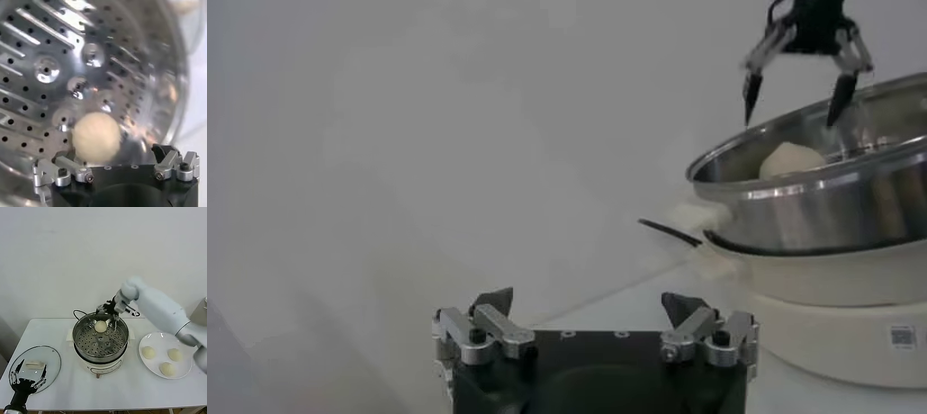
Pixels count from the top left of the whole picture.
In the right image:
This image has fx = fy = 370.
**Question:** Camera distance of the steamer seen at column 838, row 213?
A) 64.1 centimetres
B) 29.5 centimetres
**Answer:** B

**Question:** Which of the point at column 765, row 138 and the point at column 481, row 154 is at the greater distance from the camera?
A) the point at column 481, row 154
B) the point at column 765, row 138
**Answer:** A

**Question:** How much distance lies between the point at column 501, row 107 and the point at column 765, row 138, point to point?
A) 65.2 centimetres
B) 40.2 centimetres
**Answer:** B

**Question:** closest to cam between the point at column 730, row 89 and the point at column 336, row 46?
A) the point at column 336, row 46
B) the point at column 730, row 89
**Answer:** A

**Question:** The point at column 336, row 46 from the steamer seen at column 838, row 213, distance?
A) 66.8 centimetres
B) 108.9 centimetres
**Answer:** A

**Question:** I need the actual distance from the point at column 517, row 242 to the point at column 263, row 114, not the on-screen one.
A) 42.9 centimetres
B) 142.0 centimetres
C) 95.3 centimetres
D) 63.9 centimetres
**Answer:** A

